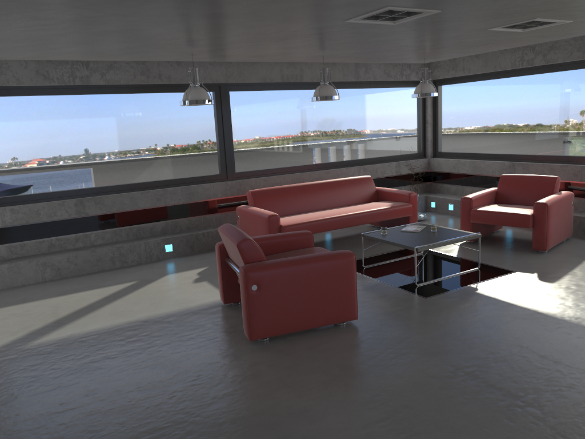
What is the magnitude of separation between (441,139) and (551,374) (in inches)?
274

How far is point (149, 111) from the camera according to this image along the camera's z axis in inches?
288

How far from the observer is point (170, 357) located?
4.13 metres

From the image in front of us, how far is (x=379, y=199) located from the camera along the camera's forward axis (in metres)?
8.31

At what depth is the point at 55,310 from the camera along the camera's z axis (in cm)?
540

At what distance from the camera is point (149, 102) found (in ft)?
24.0

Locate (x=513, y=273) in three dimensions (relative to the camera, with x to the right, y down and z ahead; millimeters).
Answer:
(2504, 612, 5745)

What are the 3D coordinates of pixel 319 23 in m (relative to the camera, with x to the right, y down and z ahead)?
(0.23, -1.68, 4.36)

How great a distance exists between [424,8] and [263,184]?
4626 millimetres

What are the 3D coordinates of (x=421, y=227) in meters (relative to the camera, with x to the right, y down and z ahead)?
(1.61, 0.10, 6.34)

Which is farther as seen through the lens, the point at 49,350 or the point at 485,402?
the point at 49,350

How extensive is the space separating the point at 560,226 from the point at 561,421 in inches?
168

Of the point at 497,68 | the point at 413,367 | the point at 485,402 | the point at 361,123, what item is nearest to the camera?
the point at 485,402

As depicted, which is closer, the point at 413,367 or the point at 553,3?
the point at 413,367

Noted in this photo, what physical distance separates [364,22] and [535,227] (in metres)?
3.68

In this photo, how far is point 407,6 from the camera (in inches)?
153

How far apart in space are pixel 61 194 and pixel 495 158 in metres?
6.96

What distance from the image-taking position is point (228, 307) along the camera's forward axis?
17.0ft

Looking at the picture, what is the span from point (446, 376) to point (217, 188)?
16.6 feet

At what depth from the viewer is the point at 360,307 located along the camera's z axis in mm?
4987

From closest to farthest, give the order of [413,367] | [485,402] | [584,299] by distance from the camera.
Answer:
[485,402] → [413,367] → [584,299]

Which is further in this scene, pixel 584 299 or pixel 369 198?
pixel 369 198

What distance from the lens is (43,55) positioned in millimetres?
5209
